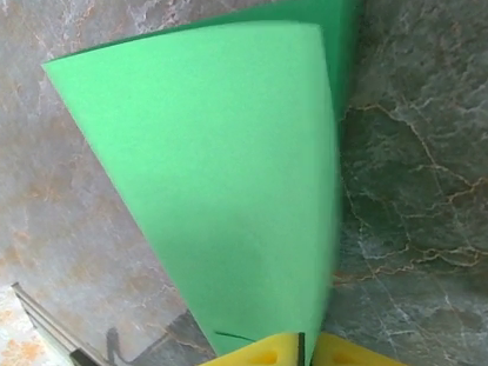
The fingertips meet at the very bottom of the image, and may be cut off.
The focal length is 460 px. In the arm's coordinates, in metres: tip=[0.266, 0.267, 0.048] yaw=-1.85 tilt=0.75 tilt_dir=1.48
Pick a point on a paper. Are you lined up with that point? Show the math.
Paper: pixel (232, 173)
Spot straight below the gripper: (394, 272)
Gap right in the image ≈ -0.042 m
Gap up in the image ≈ 0.017 m
Image right, in the arm's axes = (cos(yaw), sin(yaw)) = (cos(-1.85), sin(-1.85)) = (-0.276, -0.961)
Image up, in the arm's axes = (-sin(yaw), cos(yaw)) = (0.961, -0.276)
Move = gap right × image right + gap up × image up = -0.042 × (-0.276, -0.961) + 0.017 × (0.961, -0.276) = (0.028, 0.036) m
New position = tip + move = (0.266, 0.267) + (0.028, 0.036) = (0.294, 0.303) m
Distance to move = √(0.028² + 0.036²) = 0.046 m
Lined up (within 0.02 m)? 0.046 ≥ 0.02, so no
